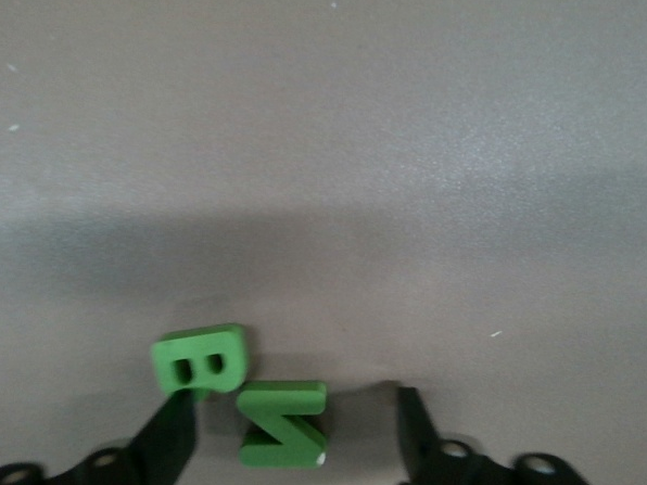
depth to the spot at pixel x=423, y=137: 15 centimeters
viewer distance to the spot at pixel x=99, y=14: 14 centimeters
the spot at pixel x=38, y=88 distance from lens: 15 centimeters
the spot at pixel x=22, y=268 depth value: 15 centimeters
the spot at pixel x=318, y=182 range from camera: 15 centimeters
